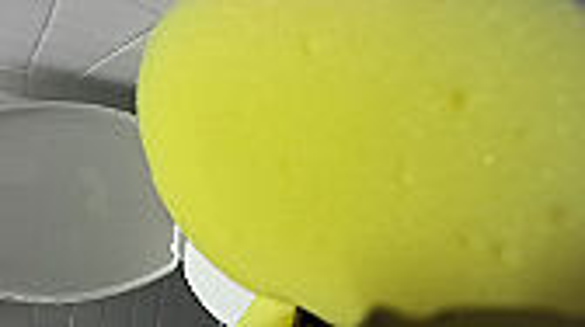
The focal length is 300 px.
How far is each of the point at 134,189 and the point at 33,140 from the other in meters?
0.20

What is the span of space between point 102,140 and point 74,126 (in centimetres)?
5.5

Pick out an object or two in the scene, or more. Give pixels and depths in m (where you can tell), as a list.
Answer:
- sponge (374, 147)
- raised lid (71, 200): 0.607 m

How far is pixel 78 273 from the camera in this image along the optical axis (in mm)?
596

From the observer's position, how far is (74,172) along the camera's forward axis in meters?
0.61

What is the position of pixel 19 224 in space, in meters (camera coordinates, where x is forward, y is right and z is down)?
(0.561, -0.493, 0.108)

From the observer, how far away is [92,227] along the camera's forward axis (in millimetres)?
632

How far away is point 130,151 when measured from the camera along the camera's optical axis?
66.8 cm

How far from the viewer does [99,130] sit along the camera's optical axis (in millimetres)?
626

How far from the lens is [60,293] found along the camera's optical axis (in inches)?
22.55

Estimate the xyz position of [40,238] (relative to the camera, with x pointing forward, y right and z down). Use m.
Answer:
(0.579, -0.469, 0.139)

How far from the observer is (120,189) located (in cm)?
66.1

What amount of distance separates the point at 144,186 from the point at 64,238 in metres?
0.18

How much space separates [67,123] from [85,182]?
0.12m

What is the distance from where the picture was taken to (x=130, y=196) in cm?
67.4
